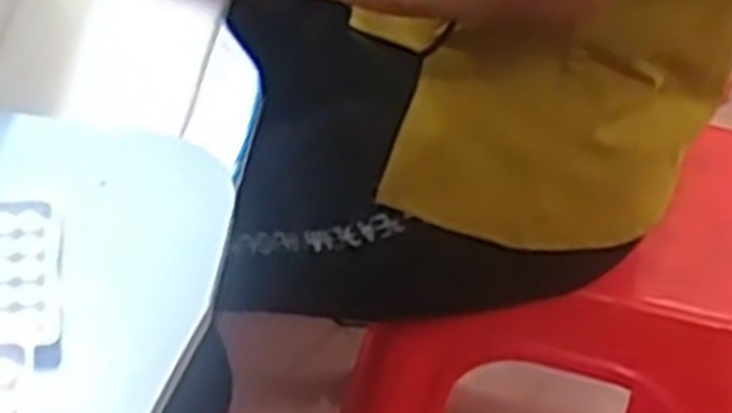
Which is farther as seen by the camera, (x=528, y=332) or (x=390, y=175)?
(x=528, y=332)

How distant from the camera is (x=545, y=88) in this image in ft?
2.566

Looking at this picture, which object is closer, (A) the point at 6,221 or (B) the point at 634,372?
(A) the point at 6,221

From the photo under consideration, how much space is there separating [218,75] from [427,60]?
0.143 meters

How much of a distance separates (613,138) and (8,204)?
42.4 centimetres

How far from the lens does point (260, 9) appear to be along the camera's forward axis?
32.54 inches

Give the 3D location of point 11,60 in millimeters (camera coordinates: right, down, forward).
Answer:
(-247, -102, 819)

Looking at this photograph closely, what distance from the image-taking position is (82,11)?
83.3 centimetres

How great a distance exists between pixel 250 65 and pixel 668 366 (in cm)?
40.7

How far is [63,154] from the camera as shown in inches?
23.16

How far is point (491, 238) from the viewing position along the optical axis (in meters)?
0.829

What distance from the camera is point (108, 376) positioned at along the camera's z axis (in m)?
0.485

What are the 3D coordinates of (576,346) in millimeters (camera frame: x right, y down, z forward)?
(164, 109, 948)

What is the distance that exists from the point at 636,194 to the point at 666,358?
0.530 feet

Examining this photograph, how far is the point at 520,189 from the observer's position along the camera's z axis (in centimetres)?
79.5

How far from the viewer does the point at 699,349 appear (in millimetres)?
938

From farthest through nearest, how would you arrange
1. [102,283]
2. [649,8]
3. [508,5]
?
[649,8] → [508,5] → [102,283]

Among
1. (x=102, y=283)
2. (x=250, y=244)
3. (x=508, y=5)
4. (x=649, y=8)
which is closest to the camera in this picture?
(x=102, y=283)

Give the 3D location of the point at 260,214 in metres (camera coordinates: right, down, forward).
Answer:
(-0.077, 0.006, 0.867)

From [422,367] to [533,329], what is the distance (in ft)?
0.382

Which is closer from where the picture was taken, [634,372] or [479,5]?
[479,5]

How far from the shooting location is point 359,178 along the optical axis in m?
0.834

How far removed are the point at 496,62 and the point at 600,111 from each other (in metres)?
0.077
